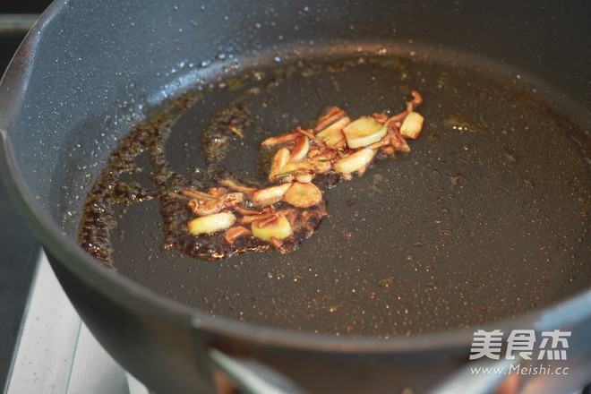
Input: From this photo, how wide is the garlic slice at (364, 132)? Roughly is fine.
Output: 12 mm
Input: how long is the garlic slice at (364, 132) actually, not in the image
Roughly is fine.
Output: 18 mm
